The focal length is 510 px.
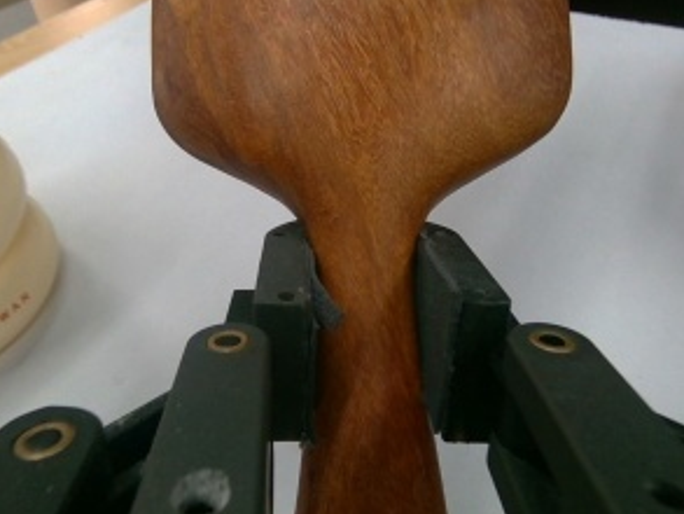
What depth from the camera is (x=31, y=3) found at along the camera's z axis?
4.446ft

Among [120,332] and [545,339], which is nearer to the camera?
[545,339]

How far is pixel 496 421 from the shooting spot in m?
0.082

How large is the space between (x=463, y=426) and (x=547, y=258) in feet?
0.529

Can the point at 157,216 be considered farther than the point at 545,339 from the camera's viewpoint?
Yes

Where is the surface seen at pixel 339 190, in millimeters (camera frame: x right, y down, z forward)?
(-1, -12, 95)

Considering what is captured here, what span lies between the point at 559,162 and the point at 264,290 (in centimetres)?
23.6

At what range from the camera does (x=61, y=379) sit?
0.182 meters

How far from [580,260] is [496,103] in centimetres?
15.0

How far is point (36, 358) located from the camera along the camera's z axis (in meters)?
0.187

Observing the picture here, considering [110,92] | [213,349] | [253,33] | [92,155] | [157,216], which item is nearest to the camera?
[213,349]

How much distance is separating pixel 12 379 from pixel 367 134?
17.0 cm

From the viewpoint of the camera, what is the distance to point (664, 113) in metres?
0.301

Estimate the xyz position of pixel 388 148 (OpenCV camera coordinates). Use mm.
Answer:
(8, -20, 95)

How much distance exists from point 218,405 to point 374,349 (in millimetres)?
37

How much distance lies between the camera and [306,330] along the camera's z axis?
7.8cm

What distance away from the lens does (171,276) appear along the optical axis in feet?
0.709

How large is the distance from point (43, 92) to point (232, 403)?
1.148 ft

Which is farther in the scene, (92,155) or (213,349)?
(92,155)

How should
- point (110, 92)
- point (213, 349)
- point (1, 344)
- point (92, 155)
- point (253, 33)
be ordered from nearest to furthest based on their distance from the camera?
point (213, 349), point (253, 33), point (1, 344), point (92, 155), point (110, 92)

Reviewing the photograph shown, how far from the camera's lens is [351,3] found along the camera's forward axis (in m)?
0.091

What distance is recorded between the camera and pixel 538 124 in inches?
4.07

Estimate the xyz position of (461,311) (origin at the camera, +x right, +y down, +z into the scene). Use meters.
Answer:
(0.018, 0.008, 0.078)
